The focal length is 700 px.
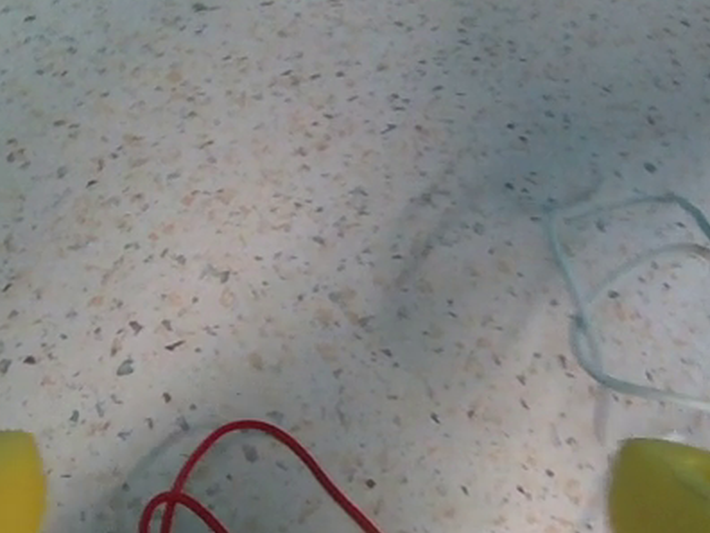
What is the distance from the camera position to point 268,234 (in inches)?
7.02

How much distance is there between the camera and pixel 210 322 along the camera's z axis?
166 mm

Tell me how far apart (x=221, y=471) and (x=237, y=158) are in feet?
0.26

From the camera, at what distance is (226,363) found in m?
0.16

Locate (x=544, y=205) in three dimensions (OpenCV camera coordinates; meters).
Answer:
(0.053, -0.017, 0.199)

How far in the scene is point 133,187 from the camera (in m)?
0.17

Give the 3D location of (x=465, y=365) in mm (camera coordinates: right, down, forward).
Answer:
(27, 24, 175)

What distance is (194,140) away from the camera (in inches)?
7.26

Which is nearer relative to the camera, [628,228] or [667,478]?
[667,478]

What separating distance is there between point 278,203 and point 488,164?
6.2cm

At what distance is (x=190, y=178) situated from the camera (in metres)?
0.18

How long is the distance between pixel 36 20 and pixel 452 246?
133 millimetres

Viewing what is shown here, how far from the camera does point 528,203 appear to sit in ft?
0.65

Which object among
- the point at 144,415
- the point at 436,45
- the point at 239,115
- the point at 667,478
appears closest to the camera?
the point at 667,478

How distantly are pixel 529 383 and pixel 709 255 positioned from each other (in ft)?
0.23

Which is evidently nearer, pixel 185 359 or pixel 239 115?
pixel 185 359

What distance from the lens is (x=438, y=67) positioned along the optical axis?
0.21 meters
